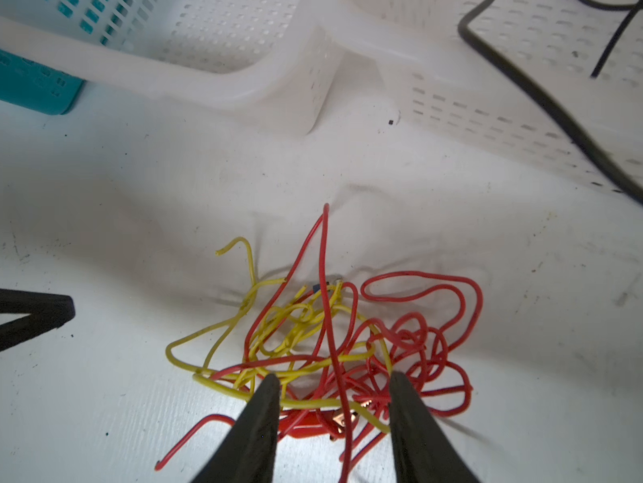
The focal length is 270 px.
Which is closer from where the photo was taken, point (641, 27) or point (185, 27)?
point (641, 27)

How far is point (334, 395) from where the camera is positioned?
0.548ft

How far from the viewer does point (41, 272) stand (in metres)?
0.262

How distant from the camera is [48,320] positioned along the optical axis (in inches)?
6.10

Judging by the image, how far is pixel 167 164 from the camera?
24.7cm

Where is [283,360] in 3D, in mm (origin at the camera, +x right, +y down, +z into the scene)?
(-24, 71, 177)

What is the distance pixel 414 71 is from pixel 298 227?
0.133 m

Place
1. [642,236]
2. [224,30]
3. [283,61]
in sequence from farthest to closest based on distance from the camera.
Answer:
[224,30], [642,236], [283,61]

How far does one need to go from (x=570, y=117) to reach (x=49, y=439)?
1.209ft

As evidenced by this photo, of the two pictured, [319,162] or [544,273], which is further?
[319,162]

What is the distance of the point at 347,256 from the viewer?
7.59 inches

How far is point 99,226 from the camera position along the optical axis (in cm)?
25.4

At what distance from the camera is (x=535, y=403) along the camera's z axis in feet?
0.499

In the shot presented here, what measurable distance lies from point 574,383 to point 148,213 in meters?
0.324

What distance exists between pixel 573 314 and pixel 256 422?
184mm

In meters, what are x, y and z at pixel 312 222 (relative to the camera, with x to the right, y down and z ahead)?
(-0.006, -0.014, 0.203)

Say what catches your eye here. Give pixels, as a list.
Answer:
- cables [330,347]

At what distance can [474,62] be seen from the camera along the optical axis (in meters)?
0.081
